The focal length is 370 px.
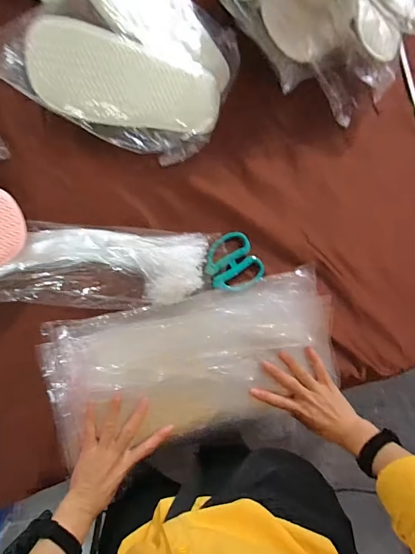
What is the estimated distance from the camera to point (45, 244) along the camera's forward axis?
0.508 m

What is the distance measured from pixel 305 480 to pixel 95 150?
1.797ft

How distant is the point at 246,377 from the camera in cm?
55.6

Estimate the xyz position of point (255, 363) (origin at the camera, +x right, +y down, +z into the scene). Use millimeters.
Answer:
(74, 134, 563)

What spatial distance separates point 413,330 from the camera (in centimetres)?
62.4

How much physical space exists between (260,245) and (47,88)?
37.7cm

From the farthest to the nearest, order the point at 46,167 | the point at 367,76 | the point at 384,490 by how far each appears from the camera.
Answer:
the point at 367,76 → the point at 46,167 → the point at 384,490

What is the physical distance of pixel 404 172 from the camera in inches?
25.23

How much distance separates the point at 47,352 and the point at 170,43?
46.5 cm

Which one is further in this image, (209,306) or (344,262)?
(344,262)

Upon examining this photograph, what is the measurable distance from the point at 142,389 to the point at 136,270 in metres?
0.170

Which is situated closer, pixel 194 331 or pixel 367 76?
pixel 194 331

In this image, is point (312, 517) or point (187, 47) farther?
point (187, 47)

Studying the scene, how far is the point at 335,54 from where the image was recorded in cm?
59.0

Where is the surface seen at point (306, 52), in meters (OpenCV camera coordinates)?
(0.141, -0.323, 0.583)

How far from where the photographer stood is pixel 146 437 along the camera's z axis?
0.497 metres

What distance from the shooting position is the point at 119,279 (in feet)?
1.741

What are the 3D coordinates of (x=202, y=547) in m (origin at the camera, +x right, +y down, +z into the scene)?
(-0.004, 0.251, 0.318)

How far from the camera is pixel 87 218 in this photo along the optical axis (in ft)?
1.804

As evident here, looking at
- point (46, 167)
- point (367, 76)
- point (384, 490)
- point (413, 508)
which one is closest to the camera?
point (413, 508)

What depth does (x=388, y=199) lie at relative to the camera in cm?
62.4

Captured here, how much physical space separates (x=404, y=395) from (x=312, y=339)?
1.082 m

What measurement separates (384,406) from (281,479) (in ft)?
3.504
